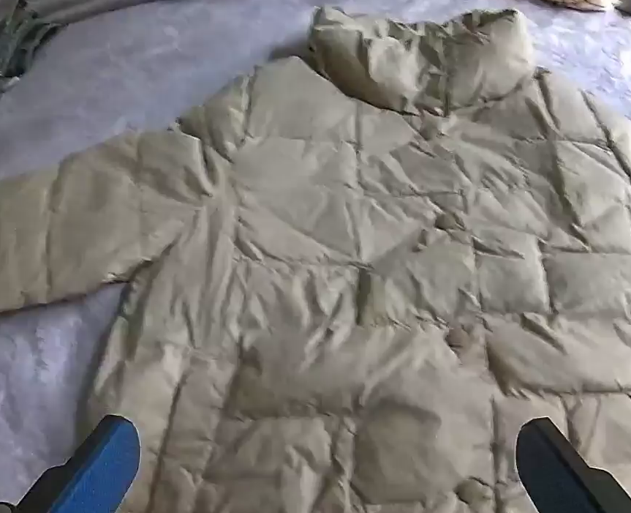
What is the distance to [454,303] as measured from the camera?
0.315m

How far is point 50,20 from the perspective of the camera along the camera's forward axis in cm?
64.5

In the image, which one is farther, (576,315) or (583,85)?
(583,85)

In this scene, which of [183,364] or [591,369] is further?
[183,364]

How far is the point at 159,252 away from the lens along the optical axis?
1.224 ft

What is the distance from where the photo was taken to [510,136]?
1.301ft

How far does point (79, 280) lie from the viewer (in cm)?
36.1

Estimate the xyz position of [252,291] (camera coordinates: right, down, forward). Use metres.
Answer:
(-0.048, 0.027, 0.344)

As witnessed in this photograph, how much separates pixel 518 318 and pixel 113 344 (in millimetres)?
317

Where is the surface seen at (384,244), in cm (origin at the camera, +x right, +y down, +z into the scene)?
(5.4, -0.9, 34.9)

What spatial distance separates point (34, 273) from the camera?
372 millimetres

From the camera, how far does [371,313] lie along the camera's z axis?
319 mm

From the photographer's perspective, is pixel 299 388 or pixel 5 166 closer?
pixel 299 388

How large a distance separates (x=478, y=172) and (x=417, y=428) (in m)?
0.232

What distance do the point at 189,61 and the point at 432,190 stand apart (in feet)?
1.169

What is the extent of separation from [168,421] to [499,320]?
25.1 centimetres

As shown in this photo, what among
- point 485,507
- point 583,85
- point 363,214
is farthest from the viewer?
point 583,85

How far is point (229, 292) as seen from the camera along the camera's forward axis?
0.345m

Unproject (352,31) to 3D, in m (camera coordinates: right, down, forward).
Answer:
(0.037, -0.229, 0.420)

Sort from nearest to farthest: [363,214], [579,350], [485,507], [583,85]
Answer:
[485,507]
[579,350]
[363,214]
[583,85]

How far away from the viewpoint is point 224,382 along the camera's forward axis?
31.3 cm

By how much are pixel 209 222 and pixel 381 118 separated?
0.189 meters

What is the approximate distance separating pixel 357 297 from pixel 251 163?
0.163m
